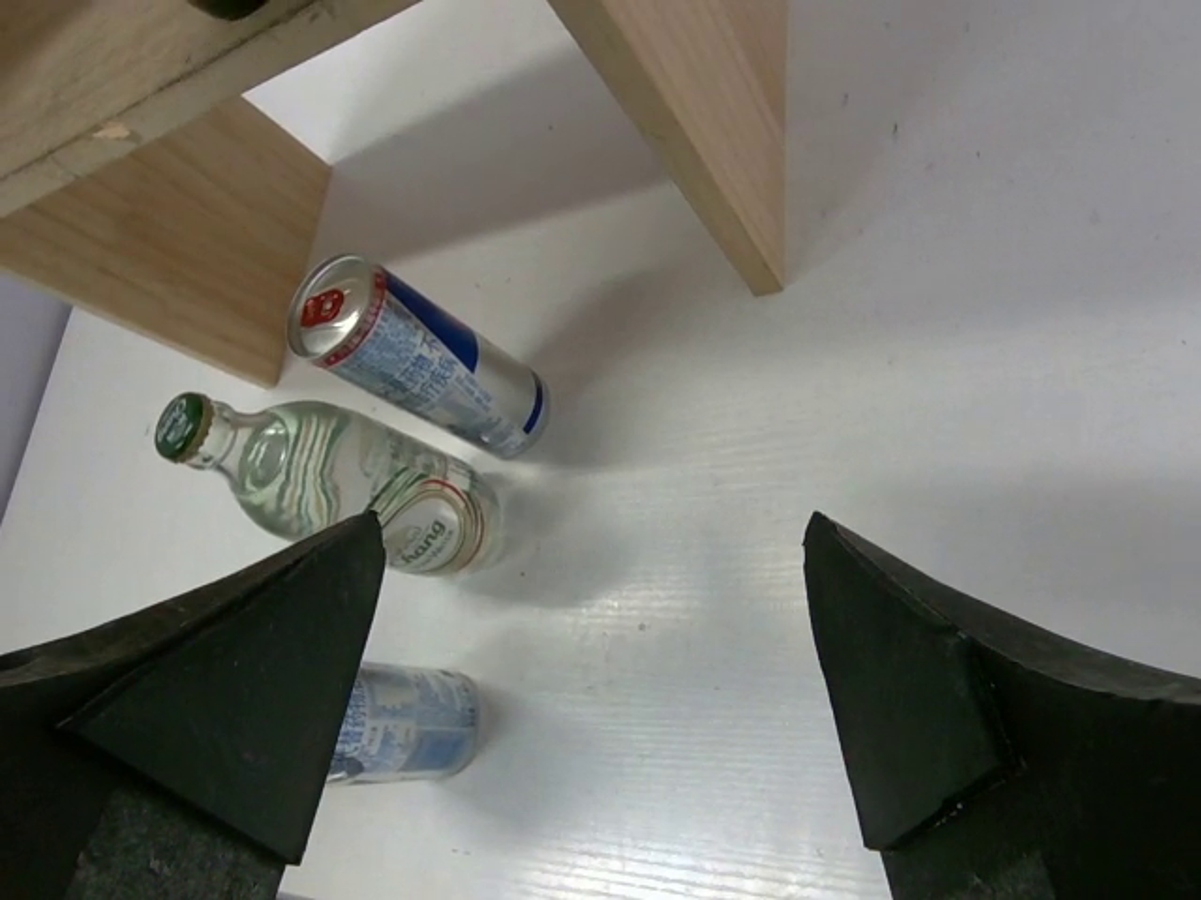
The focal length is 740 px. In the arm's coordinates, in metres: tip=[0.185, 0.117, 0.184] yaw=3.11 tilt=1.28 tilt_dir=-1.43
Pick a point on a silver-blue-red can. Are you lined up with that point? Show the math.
Silver-blue-red can: at (423, 357)
Going straight down, the gripper lands at: (831, 630)
Gap right in the picture ≈ -0.144 m
Gap up in the picture ≈ 0.117 m
Picture right, in the arm's axes = (cos(yaw), sin(yaw)) = (cos(3.11), sin(3.11)) = (-1.000, 0.032)
Picture up, in the arm's axes = (-sin(yaw), cos(yaw)) = (-0.032, -1.000)
Move = gap right * picture right + gap up * picture up = -0.144 * (-1.000, 0.032) + 0.117 * (-0.032, -1.000) = (0.140, -0.122) m
Goal = tip + move = (0.185, 0.117) + (0.140, -0.122) = (0.325, -0.005) m
Length of the move = sqrt(0.140^2 + (-0.122)^2) = 0.186 m
Lined up (within 0.02 m)? 0.186 >= 0.02, so no
